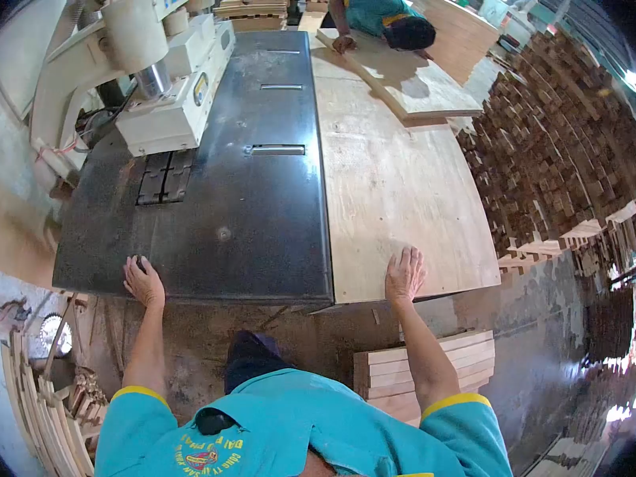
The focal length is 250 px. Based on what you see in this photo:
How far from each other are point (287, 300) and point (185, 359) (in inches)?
40.18

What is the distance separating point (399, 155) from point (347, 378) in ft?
3.821

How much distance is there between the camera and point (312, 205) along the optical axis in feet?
2.114

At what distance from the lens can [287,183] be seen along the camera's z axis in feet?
2.175

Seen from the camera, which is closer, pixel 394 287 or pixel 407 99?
pixel 394 287

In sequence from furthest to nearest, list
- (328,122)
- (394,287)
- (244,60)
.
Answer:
(244,60), (328,122), (394,287)

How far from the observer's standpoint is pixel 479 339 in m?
1.061

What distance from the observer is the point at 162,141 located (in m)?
0.546

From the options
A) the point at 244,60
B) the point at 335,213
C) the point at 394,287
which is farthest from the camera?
the point at 244,60

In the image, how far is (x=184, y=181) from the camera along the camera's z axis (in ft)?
2.063

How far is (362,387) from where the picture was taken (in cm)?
98.8

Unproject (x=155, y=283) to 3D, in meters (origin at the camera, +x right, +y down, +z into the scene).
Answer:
(-0.380, 0.106, 0.476)

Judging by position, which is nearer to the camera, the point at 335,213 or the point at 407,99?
the point at 335,213

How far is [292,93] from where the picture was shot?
2.644 ft

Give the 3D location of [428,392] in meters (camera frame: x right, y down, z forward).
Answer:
(0.179, 0.244, 0.305)

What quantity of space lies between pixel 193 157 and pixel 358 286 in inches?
24.22

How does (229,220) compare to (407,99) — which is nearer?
(229,220)

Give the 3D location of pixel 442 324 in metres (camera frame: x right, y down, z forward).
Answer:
(0.827, 0.565, 1.396)

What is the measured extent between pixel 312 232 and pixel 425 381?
0.429 meters

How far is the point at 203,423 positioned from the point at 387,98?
1.080 m

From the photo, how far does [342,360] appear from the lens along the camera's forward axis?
4.006 feet

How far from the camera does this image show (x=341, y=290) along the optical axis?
23.08 inches

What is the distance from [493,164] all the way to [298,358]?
153.2cm
